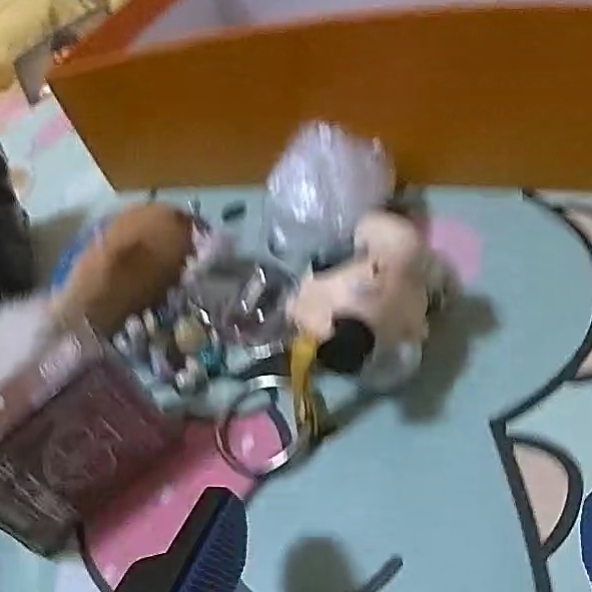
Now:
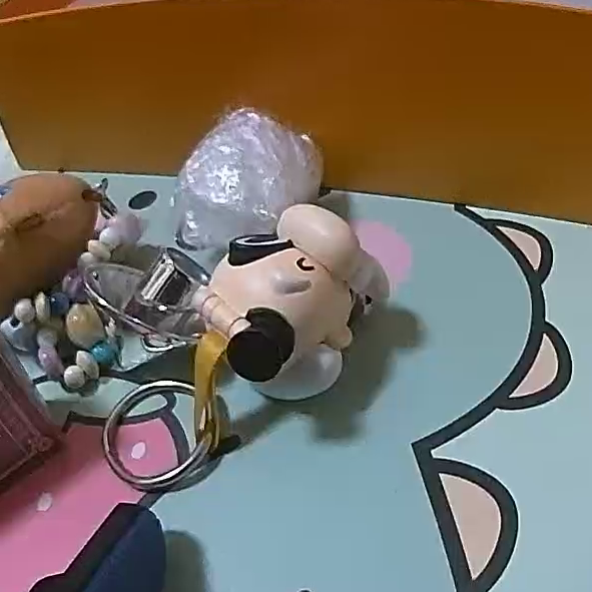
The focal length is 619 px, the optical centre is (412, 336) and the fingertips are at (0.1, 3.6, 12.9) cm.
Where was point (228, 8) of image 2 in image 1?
[290, 37]
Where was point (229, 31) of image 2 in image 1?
[295, 60]
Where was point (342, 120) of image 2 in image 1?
[410, 124]
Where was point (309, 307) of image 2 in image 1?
[385, 309]
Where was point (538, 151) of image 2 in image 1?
out of view
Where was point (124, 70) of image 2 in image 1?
[202, 101]
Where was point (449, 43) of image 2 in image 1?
[498, 53]
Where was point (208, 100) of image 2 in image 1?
[284, 116]
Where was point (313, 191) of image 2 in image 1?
[387, 194]
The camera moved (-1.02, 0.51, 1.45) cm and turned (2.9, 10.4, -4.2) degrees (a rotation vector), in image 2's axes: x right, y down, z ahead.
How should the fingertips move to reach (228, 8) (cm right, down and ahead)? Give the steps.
Same point in image 1: (290, 37)
Lens distortion: too large to triangulate
Estimated depth ≈ 14.4 cm
Right of the camera ≈ -4.9 cm
Down from the camera ≈ -8.8 cm
From the fingertips = (right, down, depth) - fingertips = (-4.9, -8.8, 14.4) - (0.1, 3.6, 12.9) = (-5.0, -12.4, 1.5) cm
Between the fingers? no
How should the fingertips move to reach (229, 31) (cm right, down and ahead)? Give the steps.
Same point in image 1: (295, 60)
Lens distortion: too large to triangulate
Estimated depth ≈ 15.0 cm
Right of the camera ≈ -5.0 cm
Down from the camera ≈ -8.4 cm
From the fingertips = (right, down, depth) - fingertips = (-5.0, -8.4, 15.0) - (0.1, 3.6, 12.9) = (-5.1, -12.0, 2.1) cm
Between the fingers? no
